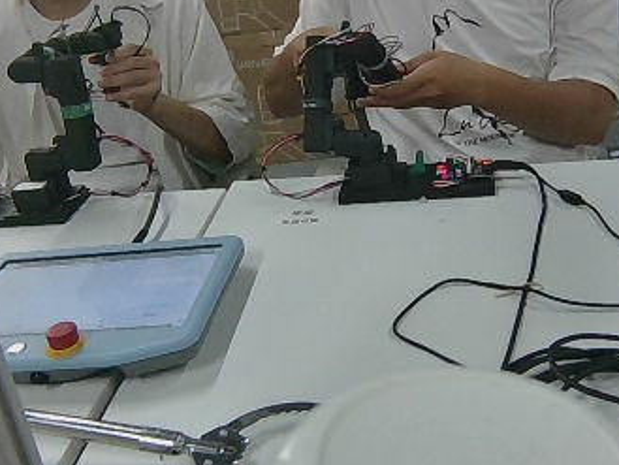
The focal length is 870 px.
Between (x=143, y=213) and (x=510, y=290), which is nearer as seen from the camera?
(x=510, y=290)

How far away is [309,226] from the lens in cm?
104.6

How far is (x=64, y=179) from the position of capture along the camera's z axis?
119.0 cm

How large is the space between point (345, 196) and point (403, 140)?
0.30m

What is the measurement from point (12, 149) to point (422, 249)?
2.903ft

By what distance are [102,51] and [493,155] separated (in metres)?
0.58

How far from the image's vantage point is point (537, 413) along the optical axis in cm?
13.3

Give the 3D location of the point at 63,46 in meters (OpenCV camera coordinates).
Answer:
(-0.318, -0.242, 1.150)

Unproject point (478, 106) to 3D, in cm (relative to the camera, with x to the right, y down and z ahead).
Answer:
(24.6, -18.4, 124.7)

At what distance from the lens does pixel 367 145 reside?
3.530ft

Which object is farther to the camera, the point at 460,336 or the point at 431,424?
the point at 460,336

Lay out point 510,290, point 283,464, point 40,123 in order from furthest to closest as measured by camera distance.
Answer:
point 40,123 > point 510,290 > point 283,464

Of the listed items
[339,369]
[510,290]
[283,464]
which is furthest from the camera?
[510,290]

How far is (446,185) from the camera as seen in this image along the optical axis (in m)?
1.06

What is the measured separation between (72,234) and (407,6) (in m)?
0.63

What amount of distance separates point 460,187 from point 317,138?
0.19 m

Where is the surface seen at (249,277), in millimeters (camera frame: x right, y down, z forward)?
(-65, 49, 965)

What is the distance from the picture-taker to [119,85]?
1.23 metres

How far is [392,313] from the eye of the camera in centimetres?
86.4

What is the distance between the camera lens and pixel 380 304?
0.88 meters

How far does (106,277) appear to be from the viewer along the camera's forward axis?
3.126 ft

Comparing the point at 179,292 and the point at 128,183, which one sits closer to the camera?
the point at 179,292

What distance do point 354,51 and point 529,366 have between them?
1.723 feet
